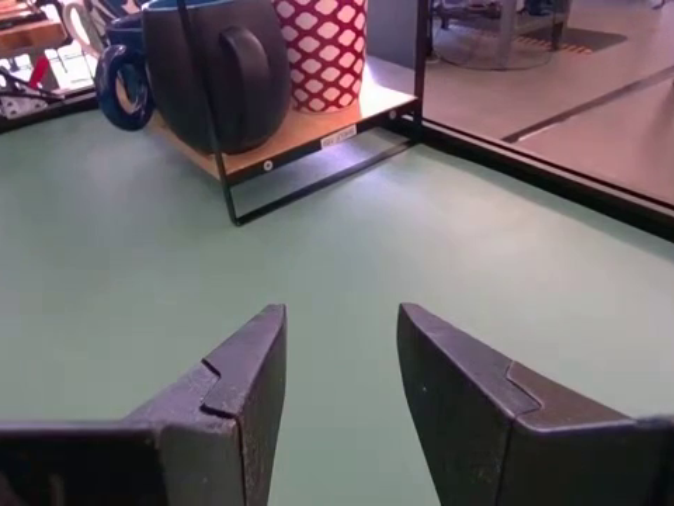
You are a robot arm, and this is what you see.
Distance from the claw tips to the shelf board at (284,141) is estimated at 263 mm.
